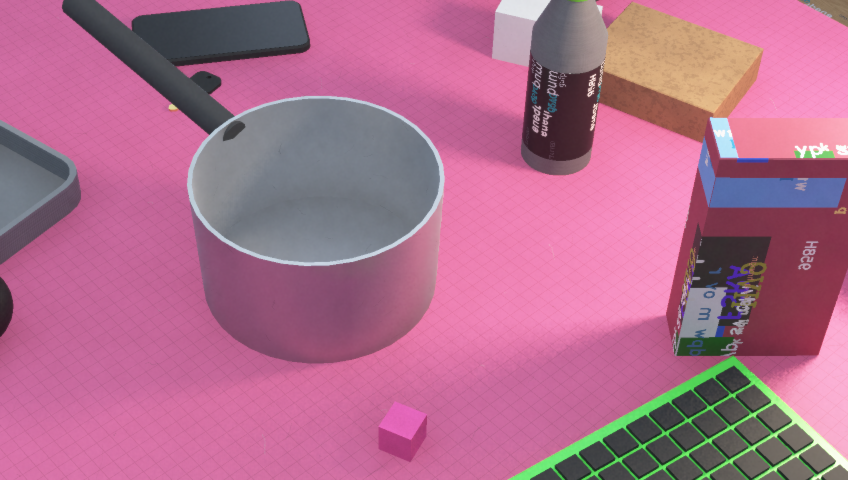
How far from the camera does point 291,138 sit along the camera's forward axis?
3.261ft

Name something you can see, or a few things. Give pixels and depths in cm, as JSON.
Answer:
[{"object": "box", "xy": [762, 239], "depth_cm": 85.9}, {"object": "phone", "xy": [225, 32], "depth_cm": 117.5}]

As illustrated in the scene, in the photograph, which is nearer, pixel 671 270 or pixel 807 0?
pixel 671 270

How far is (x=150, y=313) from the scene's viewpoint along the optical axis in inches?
37.44

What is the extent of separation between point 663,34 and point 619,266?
0.816ft

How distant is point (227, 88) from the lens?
1133 millimetres

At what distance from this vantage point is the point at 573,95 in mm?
1011

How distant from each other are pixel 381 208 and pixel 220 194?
12.4cm

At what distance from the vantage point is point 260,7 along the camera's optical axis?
47.36 inches

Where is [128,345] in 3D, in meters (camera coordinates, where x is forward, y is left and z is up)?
(0.930, 0.199, -0.071)

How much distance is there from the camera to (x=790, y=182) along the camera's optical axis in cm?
82.6

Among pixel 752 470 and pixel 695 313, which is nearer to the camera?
pixel 752 470

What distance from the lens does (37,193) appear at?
103.1cm

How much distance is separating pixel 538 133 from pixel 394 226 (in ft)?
0.436

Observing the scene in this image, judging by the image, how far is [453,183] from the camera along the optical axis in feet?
3.464

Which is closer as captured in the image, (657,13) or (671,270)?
(671,270)

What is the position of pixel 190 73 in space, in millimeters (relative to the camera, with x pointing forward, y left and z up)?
(1146, 194, 138)

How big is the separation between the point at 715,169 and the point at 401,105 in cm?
36.3
